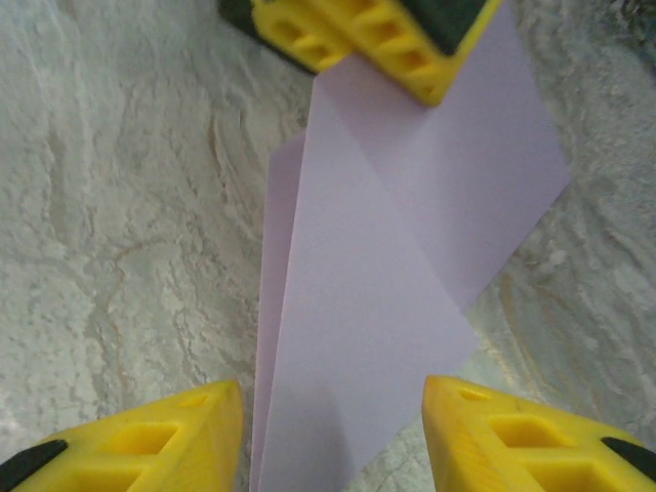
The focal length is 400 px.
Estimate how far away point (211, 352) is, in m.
0.131
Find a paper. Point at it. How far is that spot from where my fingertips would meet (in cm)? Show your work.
Where the fingertips would meet: pixel (333, 398), depth ≈ 9.3 cm
Paper: pixel (372, 330), depth ≈ 12.2 cm
Ahead = object depth - fingertip depth = 12.2 - 9.3 = 2.9 cm
Right of the fingertips ≈ 1.2 cm
Down from the fingertips ≈ -1.0 cm
Total distance = sqrt(ahead^2 + right^2 + down^2) = sqrt(2.9^2 + 1.2^2 + (-1.0)^2) = 3.3 cm
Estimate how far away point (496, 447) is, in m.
0.061
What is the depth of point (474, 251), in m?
0.152
